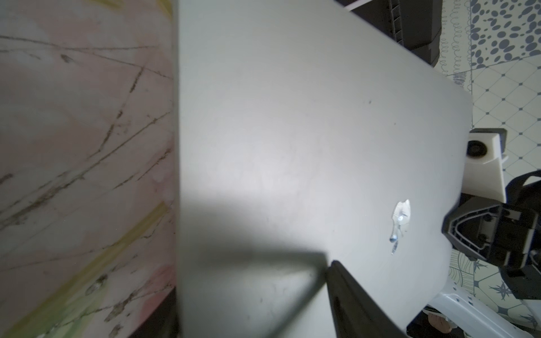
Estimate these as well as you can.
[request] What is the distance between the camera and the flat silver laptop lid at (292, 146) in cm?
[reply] ~7.2 cm
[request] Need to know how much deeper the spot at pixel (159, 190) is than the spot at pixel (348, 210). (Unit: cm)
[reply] ~3.5 cm
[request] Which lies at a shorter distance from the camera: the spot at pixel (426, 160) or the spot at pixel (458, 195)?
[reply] the spot at pixel (426, 160)
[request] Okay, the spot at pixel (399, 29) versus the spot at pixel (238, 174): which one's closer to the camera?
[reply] the spot at pixel (238, 174)
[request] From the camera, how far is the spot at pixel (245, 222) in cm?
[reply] ~6.8 cm
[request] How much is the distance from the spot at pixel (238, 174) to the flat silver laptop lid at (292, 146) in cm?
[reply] ~2.4 cm
